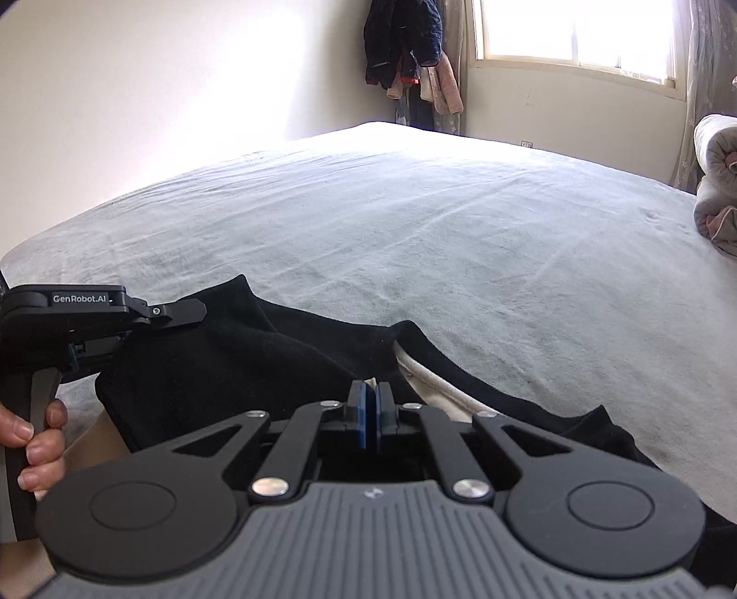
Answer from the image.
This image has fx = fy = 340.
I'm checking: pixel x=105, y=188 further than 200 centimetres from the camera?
Nope.
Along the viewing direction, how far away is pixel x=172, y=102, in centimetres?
Around 126.8 centimetres.
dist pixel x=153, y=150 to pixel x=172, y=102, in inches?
Somewhere around 10.4 inches.
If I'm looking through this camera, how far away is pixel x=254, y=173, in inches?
About 32.7 inches from the camera.
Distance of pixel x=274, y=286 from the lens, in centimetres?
About 33.5 centimetres from the camera.
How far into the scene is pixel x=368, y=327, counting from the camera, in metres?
About 0.257 metres from the camera.
